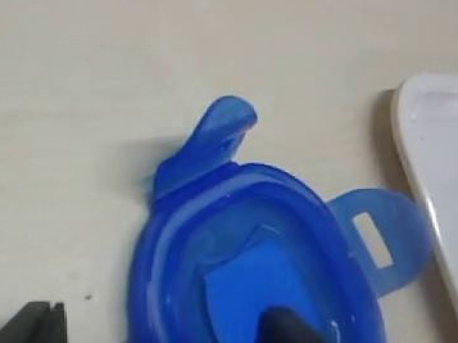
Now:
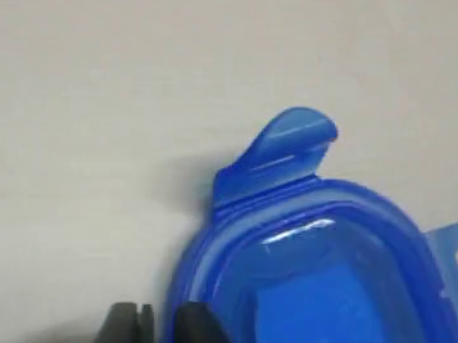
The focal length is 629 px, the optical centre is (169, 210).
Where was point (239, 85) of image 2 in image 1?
[3, 67]
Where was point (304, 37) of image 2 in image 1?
[93, 21]
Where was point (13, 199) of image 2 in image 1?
out of view
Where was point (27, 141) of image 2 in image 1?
out of view
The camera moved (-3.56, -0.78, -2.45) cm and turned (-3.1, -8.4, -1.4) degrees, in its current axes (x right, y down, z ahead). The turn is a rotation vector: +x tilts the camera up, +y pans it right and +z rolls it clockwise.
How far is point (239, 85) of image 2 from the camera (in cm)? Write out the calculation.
Same point in image 1: (3, 67)
Lens distortion: small
Corrected for the turn = (3, 67) rotated by (3.1, 8.4, 1.4) degrees = (101, 32)
Shift in x = 101 − 239 = -138 px
Pixels from centre = 101 − 169 = -68 px
Depth = (focal length × move right − pixels from centre × move ahead) / shift = (629 × (-3.56) − (-68) × (-2.45)) / (-138) = (-2239.24 − 166.6) / (-138) = -2405.84 / (-138) = 17.4 cm
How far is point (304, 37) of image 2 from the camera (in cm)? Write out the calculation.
Same point in image 1: (93, 21)
Lens distortion: small
Corrected for the turn = (93, 21) rotated by (3.1, 8.4, 1.4) degrees = (190, -16)
Shift in x = 190 − 304 = -114 px
Pixels from centre = 190 − 169 = 21 px
Depth = (focal length × move right − pixels from centre × move ahead) / shift = (629 × (-3.56) − 21 × (-2.45)) / (-114) = (-2239.24 − (-51.45)) / (-114) = -2187.79 / (-114) = 19.2 cm
